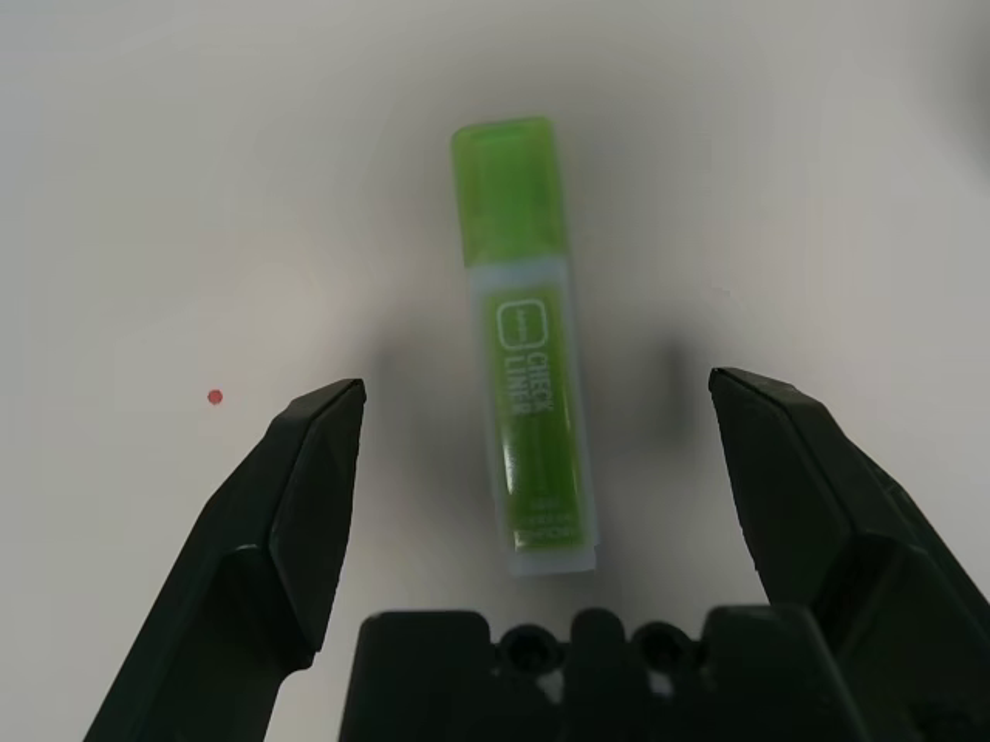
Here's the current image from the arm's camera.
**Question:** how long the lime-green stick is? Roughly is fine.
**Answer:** 11 cm

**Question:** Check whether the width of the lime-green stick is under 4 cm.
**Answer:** yes

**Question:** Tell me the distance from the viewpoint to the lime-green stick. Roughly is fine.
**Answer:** 14 cm

